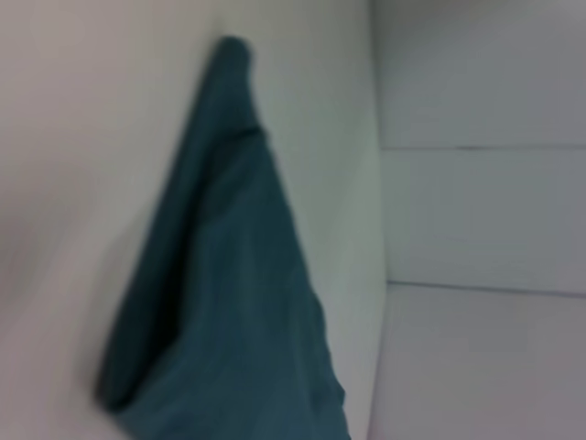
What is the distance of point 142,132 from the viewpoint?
0.834 ft

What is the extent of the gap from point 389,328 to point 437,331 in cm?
10.0

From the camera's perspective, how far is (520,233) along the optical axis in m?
1.131

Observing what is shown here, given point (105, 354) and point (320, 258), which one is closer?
point (105, 354)

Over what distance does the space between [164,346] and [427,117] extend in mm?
847

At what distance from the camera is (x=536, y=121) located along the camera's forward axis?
0.969m

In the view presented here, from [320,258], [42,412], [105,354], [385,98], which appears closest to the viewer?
[42,412]

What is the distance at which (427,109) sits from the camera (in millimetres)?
1005

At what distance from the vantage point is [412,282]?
1.295m

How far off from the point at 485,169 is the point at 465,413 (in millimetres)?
454

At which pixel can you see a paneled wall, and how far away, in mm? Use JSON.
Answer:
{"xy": [484, 220], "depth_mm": 1132}

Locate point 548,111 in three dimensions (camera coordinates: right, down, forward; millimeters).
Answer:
(443, -190, 952)

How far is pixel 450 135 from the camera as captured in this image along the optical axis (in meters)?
1.027

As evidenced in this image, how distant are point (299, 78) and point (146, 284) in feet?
1.065

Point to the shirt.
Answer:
[219,302]

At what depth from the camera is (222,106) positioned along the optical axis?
0.335 meters

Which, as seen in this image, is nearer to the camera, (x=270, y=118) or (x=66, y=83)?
(x=66, y=83)

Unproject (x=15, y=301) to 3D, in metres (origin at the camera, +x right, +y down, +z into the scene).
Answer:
(-0.086, 0.024, 0.178)

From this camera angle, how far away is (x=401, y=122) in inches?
40.70
